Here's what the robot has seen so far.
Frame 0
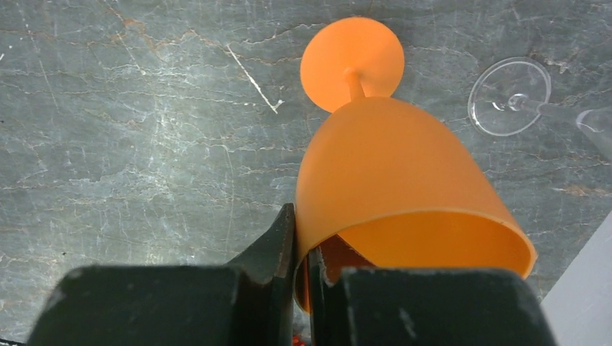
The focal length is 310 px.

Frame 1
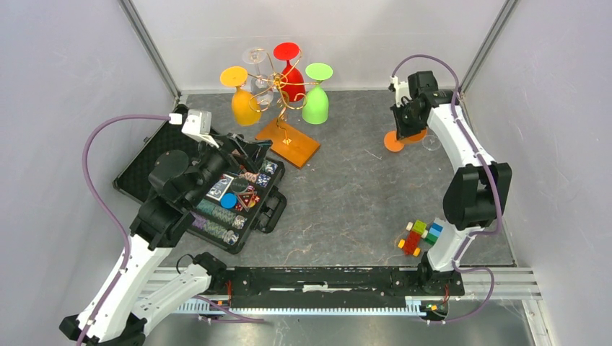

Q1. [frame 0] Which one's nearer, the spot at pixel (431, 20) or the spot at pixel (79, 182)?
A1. The spot at pixel (431, 20)

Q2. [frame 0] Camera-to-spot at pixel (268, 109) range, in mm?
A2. 273 mm

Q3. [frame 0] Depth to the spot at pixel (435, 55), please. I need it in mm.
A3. 255 mm

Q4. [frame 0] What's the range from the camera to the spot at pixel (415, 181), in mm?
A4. 93 mm

